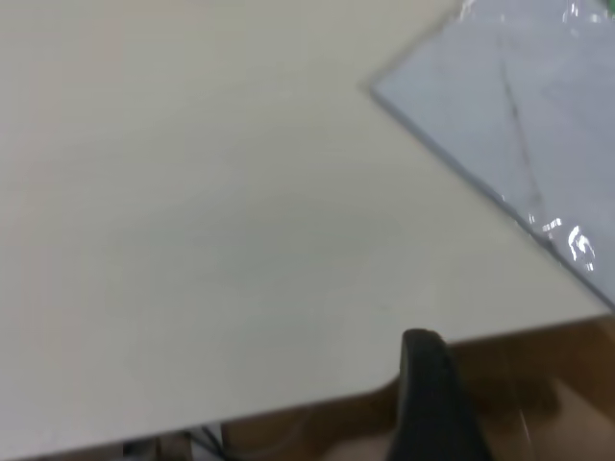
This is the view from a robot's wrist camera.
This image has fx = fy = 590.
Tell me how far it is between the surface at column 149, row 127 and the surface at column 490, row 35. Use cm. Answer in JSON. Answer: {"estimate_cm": 33.1}
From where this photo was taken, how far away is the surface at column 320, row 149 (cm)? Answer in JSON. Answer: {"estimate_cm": 52.8}
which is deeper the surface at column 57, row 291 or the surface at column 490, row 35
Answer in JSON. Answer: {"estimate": "surface at column 490, row 35"}
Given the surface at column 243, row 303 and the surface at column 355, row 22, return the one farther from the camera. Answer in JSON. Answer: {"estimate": "surface at column 355, row 22"}
